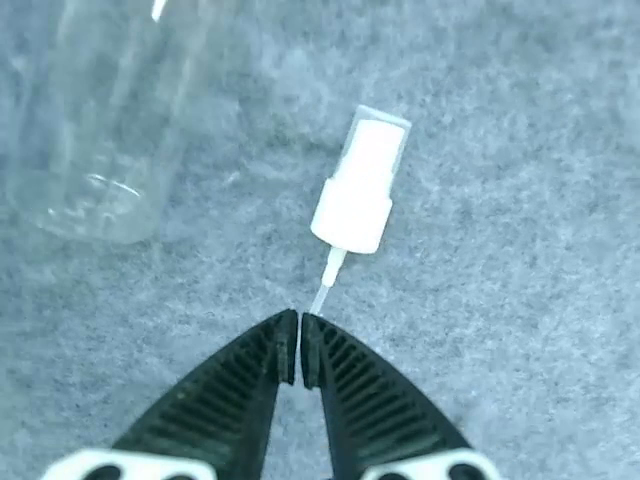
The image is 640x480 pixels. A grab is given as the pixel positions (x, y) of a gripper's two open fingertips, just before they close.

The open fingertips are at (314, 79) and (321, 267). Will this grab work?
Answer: No

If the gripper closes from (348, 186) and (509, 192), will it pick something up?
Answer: No

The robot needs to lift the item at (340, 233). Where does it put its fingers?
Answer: [[294, 160], [426, 202]]

